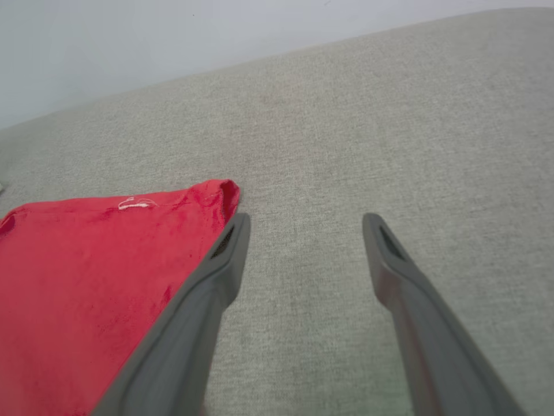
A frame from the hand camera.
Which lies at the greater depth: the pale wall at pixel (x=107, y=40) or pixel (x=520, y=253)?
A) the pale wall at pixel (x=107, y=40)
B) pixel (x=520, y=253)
A) the pale wall at pixel (x=107, y=40)
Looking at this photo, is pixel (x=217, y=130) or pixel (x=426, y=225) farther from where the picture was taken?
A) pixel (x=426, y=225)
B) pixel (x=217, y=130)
B) pixel (x=217, y=130)
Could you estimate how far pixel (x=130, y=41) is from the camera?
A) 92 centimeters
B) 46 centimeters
B) 46 centimeters
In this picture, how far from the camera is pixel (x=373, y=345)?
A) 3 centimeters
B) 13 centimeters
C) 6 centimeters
B) 13 centimeters
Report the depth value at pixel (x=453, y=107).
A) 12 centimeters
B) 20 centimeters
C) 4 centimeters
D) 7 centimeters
B) 20 centimeters
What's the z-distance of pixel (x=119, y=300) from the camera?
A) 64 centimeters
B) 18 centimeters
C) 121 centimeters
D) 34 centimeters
B) 18 centimeters
